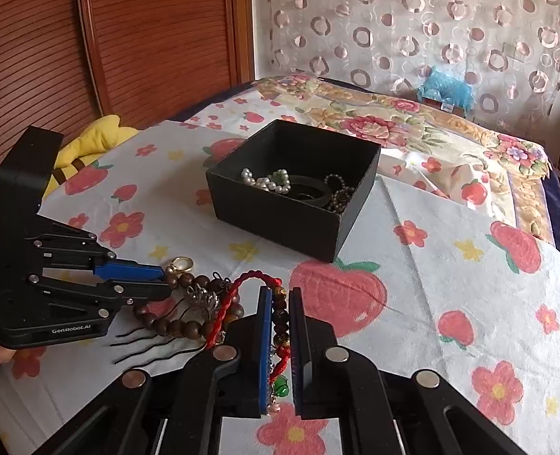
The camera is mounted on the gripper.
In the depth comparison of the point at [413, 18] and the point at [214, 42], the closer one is the point at [214, 42].
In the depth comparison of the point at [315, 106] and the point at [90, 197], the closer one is the point at [90, 197].
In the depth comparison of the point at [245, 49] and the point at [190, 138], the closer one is the point at [190, 138].
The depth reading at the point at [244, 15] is 178.2 cm.
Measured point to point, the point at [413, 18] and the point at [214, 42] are 128.9 cm apart.
